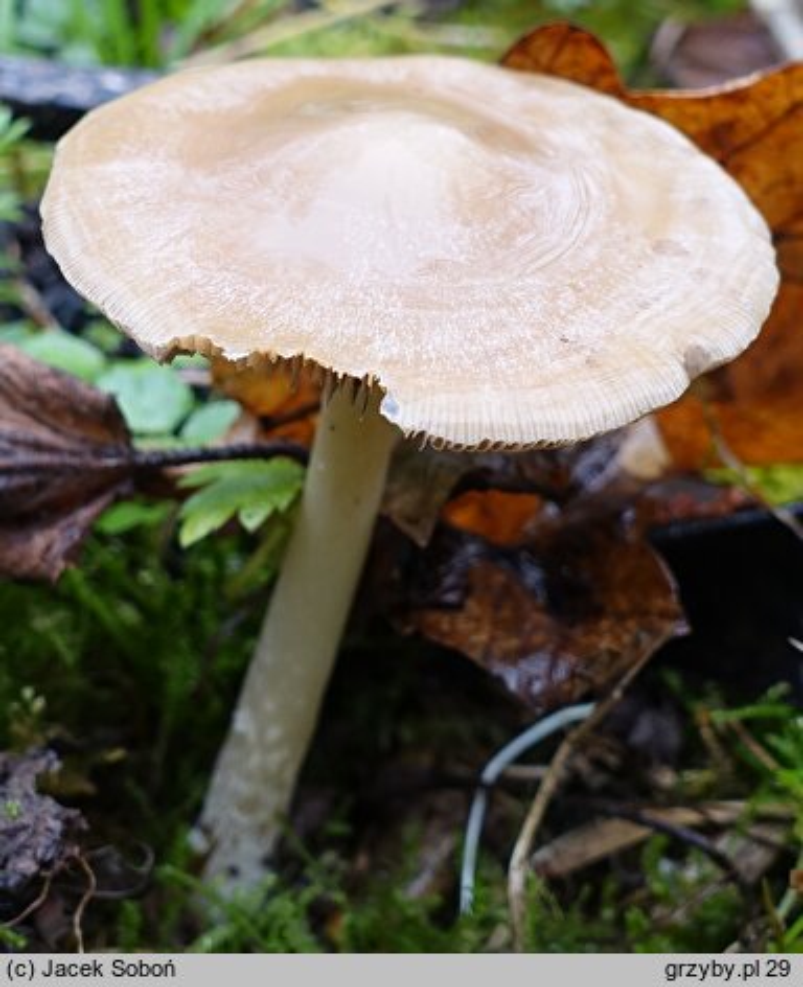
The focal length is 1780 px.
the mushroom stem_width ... 0.009 m
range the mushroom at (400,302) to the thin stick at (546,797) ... 0.073 m
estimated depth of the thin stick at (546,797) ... 0.223 m
